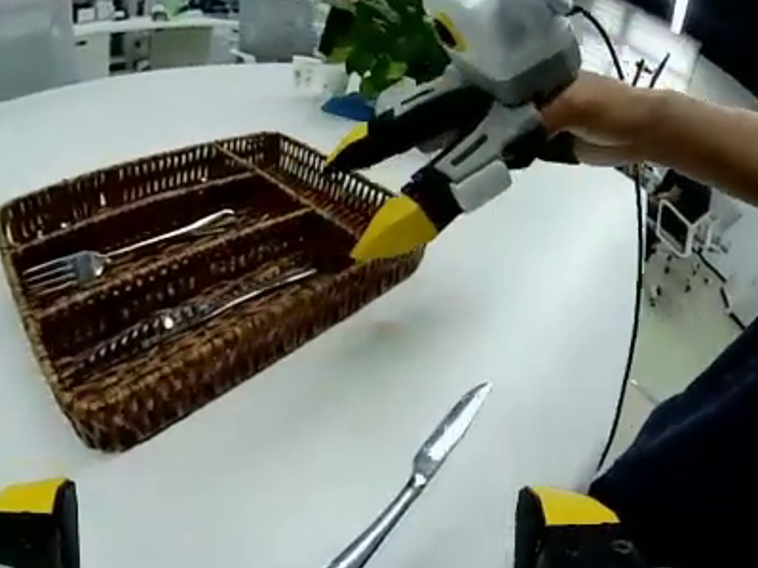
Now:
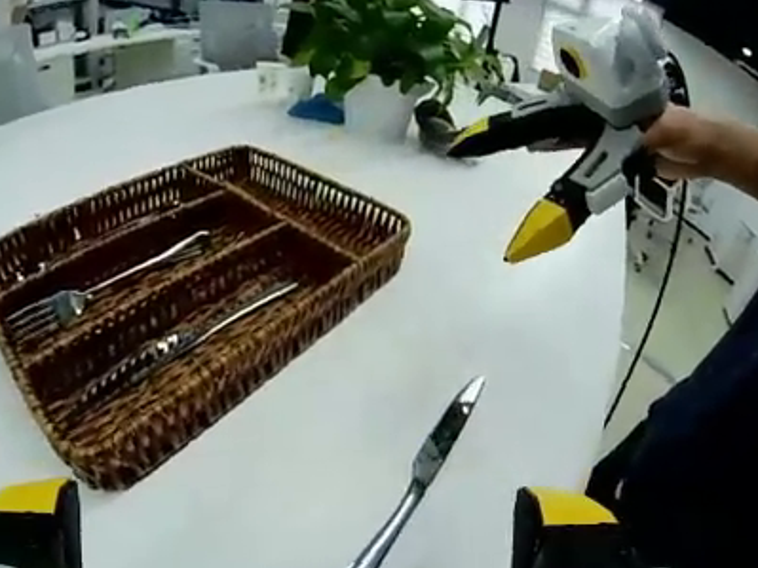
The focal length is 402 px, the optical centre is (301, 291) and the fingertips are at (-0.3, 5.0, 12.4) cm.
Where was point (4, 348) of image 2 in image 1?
[19, 298]
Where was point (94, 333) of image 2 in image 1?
[110, 294]
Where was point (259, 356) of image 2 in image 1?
[272, 334]
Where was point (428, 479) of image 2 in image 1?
[427, 476]
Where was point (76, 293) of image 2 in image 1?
[97, 255]
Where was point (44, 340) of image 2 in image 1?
[59, 297]
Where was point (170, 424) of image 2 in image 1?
[176, 390]
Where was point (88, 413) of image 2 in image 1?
[94, 372]
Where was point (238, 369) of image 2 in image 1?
[250, 343]
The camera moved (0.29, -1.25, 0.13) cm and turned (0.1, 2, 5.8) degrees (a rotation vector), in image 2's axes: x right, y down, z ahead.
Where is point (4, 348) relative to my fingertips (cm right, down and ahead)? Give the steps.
Same point in image 1: (19, 298)
Lens distortion: too large to triangulate
Estimated depth ≈ 20.4 cm
Right of the camera ≈ -19.0 cm
Down from the camera ≈ 3.6 cm
Offset = (right, down, depth) − fingertips = (-19.0, 3.6, 20.4) − (-0.3, 5.0, 12.4) = (-18.7, -1.4, 8.0) cm
Would closing now pinch that exact spot? no
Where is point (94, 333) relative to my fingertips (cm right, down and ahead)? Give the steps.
Same point in image 1: (110, 294)
Lens distortion: too large to triangulate
Estimated depth ≈ 24.0 cm
Right of the camera ≈ -13.7 cm
Down from the camera ≈ 2.8 cm
Offset = (right, down, depth) − fingertips = (-13.7, 2.8, 24.0) − (-0.3, 5.0, 12.4) = (-13.4, -2.2, 11.6) cm
Would closing now pinch that exact spot? no
